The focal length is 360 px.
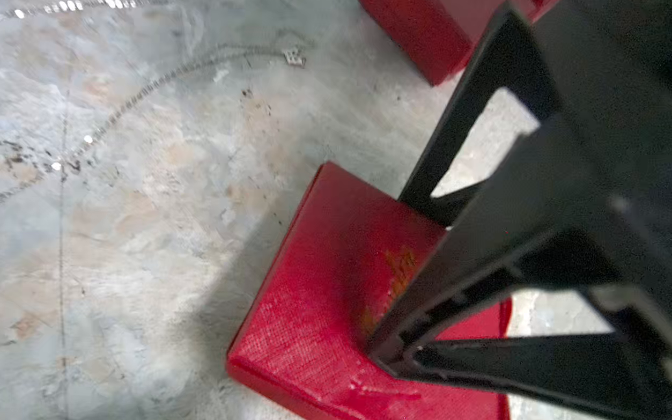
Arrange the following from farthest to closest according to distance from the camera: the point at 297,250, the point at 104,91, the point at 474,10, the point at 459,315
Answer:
the point at 474,10, the point at 104,91, the point at 297,250, the point at 459,315

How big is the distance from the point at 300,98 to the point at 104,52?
102mm

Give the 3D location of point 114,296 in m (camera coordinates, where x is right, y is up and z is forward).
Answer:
(-0.086, -0.031, 0.128)

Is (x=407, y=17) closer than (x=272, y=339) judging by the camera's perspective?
No

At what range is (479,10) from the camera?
0.24 metres

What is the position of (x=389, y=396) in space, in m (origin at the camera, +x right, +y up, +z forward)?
(0.017, -0.057, 0.117)

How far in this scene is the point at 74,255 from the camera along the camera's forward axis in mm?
129

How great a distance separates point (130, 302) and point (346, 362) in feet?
0.28

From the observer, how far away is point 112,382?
117mm

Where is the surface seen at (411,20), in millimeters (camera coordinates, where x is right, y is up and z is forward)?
(44, 108, 237)

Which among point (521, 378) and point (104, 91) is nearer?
point (521, 378)

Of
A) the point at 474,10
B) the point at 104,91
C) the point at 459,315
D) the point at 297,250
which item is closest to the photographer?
the point at 459,315

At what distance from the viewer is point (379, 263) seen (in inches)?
5.42

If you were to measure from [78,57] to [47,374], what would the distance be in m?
0.14

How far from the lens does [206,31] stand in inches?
7.90

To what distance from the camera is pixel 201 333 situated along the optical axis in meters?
0.14

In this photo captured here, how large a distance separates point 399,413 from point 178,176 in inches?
5.01

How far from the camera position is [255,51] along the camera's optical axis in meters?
0.21

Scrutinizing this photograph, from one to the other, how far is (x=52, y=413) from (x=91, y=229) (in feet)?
0.21

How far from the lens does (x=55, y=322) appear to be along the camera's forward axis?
11.7cm

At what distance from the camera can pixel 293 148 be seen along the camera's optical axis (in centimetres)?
19.0

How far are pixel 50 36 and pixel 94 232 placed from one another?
10.0 cm

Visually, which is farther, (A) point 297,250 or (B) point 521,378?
(A) point 297,250
